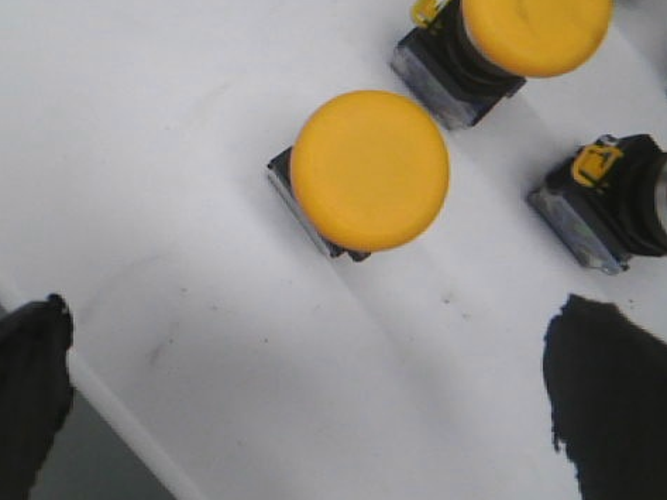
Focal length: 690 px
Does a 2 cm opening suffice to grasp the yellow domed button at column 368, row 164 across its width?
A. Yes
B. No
B. No
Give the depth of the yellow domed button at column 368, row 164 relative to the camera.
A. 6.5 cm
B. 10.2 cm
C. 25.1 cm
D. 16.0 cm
D. 16.0 cm
